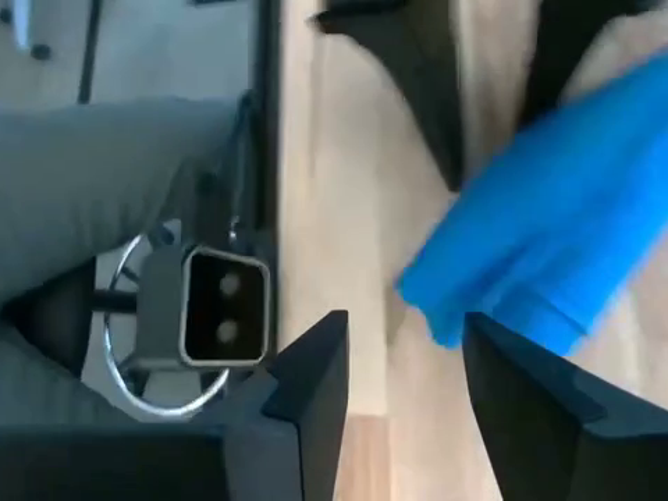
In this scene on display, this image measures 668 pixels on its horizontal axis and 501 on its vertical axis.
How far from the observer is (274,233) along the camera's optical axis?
0.212 m

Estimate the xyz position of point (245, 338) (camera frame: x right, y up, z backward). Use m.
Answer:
(-0.035, -0.035, -0.182)

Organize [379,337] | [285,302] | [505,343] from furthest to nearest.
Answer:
[285,302] → [379,337] → [505,343]

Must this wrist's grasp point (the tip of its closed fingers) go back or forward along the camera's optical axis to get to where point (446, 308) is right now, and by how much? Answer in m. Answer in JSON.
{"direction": "forward", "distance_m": 0.027}

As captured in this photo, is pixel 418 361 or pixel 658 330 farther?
pixel 418 361

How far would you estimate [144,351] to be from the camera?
0.167 metres

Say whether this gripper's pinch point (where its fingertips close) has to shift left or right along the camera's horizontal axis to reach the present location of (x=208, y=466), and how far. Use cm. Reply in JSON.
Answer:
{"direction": "left", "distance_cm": 2.9}

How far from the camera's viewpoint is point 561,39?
0.113 metres

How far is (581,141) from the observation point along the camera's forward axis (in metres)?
0.126

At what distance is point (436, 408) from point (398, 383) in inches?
0.67

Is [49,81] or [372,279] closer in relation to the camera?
[372,279]

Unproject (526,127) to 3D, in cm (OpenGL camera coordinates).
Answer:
(6.1, 3.9, -13.7)

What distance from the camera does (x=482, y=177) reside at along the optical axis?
143mm

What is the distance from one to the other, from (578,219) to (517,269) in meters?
0.022

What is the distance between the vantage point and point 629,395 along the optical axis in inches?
2.43

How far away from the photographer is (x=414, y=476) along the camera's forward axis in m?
0.161

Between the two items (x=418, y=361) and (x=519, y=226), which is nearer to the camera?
(x=519, y=226)

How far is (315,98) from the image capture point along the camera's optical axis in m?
0.217

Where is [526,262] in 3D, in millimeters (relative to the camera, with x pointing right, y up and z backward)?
(56, -3, -126)

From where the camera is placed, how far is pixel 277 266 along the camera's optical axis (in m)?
0.208

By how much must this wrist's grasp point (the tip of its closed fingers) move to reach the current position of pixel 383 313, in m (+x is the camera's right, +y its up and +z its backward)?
(0.001, -0.007, -0.072)

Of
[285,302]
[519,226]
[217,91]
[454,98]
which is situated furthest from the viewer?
[217,91]

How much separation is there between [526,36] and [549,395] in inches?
6.20

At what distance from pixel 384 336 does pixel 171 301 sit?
0.080 meters

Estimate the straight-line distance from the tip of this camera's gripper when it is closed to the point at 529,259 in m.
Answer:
0.045

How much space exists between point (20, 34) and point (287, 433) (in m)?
2.277

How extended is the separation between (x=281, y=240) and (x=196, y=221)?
43 mm
